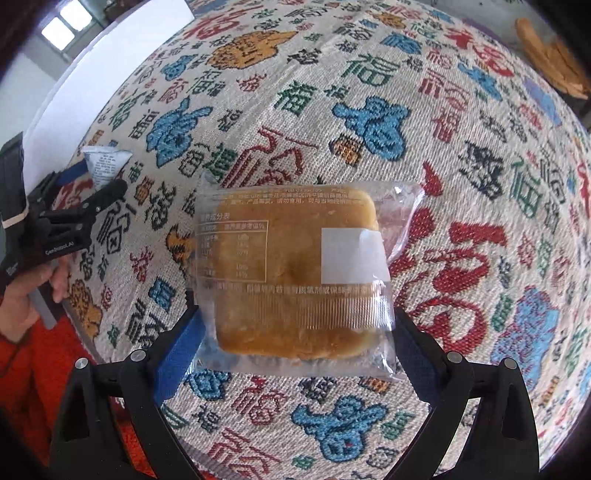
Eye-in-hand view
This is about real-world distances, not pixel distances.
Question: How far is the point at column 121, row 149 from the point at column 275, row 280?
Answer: 238 mm.

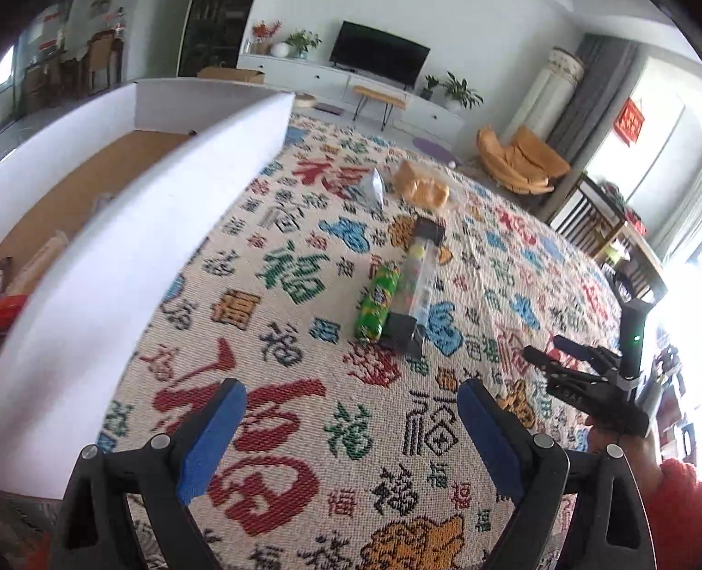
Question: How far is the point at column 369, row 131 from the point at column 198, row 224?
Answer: 2292 mm.

